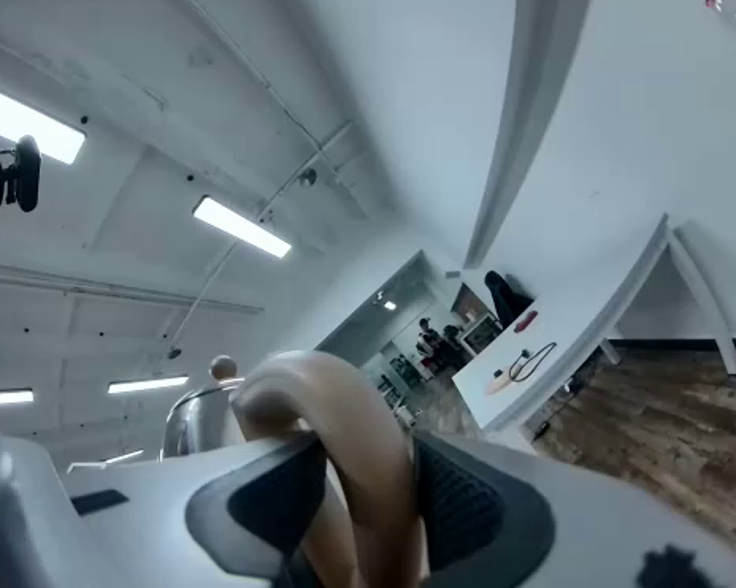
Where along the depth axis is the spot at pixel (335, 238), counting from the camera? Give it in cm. 389.7 centimeters
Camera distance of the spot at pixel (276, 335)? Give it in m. 3.993 meters
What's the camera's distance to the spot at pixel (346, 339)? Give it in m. 6.453 meters
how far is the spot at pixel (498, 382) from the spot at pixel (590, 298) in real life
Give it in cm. 44.2 centimeters
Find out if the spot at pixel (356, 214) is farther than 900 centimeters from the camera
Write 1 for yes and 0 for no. 0
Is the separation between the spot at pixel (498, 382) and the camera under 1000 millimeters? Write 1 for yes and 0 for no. 1
